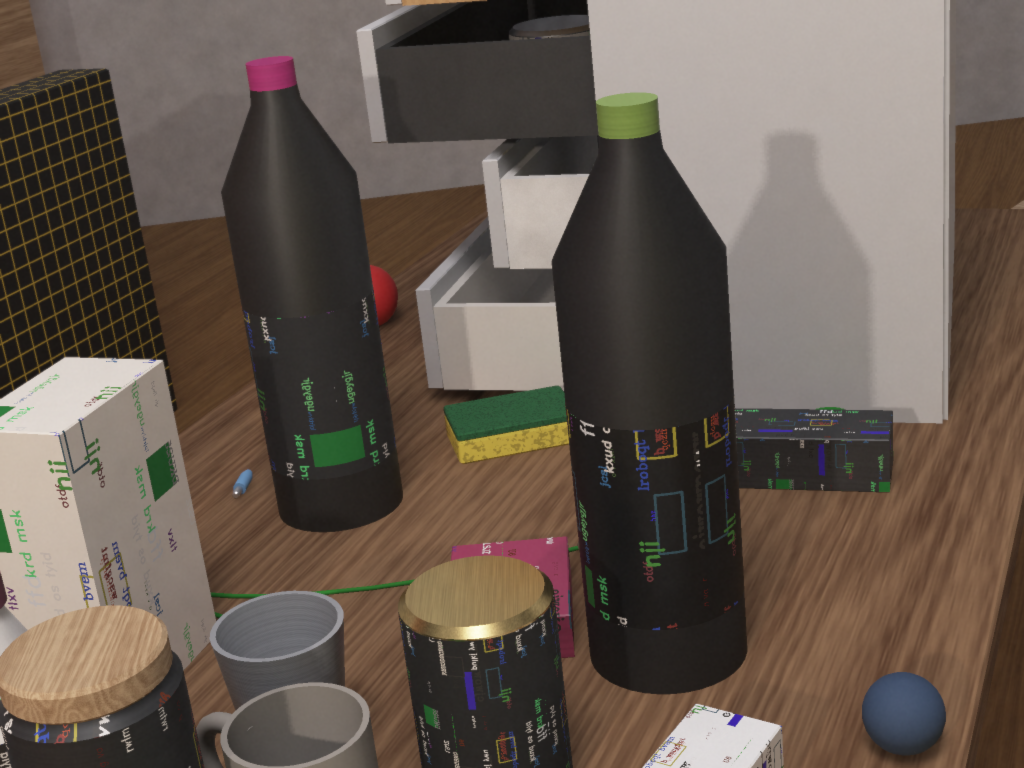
Grasp planning: width of the ball? No need to be exact.
Answer: ~4 cm
Grasp planning: width of the bottle at pixel column 309, row 312? No need to be exact.
Answer: ~8 cm
Which sits further from the lens, the bottle at pixel column 309, row 312 or the ball?
Answer: the bottle
Actual length of the bottle at pixel column 309, row 312, please. No need to be exact.
Answer: ~32 cm
I need the actual distance from the bottle at pixel column 309, row 312 to the ball at pixel column 903, row 713, not the on-screen one. No need to be exact.
Answer: ~45 cm
